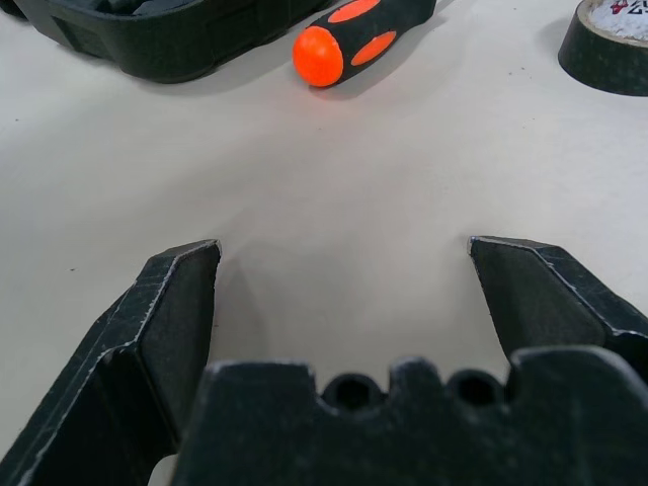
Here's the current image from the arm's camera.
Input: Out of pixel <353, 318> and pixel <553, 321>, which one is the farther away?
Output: Pixel <353, 318>
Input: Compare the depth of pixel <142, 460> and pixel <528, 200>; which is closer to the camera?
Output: Pixel <142, 460>
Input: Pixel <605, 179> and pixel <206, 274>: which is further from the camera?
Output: Pixel <605, 179>
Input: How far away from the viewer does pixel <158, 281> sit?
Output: 7.0 centimeters
